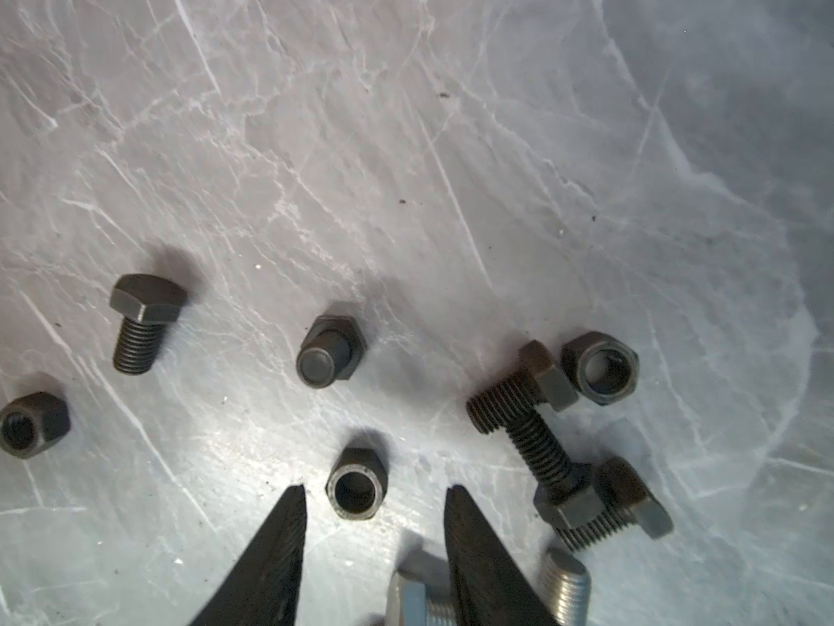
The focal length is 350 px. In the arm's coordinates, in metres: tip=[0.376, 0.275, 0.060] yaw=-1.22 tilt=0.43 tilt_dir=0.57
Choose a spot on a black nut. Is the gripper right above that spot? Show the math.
Black nut: pixel (356, 489)
Spot straight below the gripper: (383, 436)
Error right in the picture ~ -0.009 m
Error up in the picture ~ -0.017 m
Picture right, in the arm's axes = (cos(yaw), sin(yaw)) = (cos(-1.22), sin(-1.22)) = (0.344, -0.939)
Picture up, in the arm's axes = (-sin(yaw), cos(yaw)) = (0.939, 0.344)
Move = error right * picture right + error up * picture up = -0.009 * (0.344, -0.939) + (-0.017) * (0.939, 0.344) = (-0.019, 0.003) m
New position = tip + move = (0.376, 0.275) + (-0.019, 0.003) = (0.357, 0.278) m
Distance to move = sqrt((-0.019)**2 + 0.003**2) = 0.019 m
Lined up (within 0.02 m)? 0.019 < 0.02, so yes
